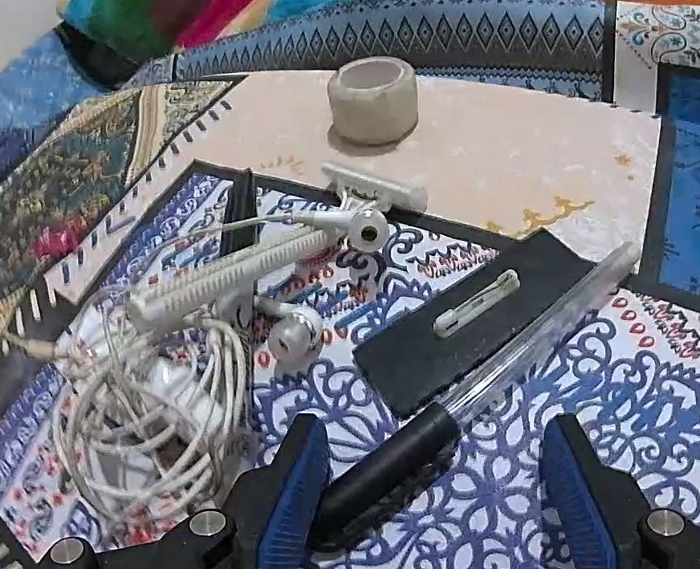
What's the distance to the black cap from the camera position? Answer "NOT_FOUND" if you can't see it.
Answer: The camera is 108 millimeters from the black cap.
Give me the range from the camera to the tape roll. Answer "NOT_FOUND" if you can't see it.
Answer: That's 180 millimeters.
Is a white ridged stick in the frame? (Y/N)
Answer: Y
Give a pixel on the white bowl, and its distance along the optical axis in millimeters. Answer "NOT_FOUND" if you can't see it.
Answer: NOT_FOUND
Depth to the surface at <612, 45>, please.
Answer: Depth: 226 millimeters.
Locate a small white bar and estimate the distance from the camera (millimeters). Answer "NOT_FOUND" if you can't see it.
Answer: <375, 184>, 169 millimeters
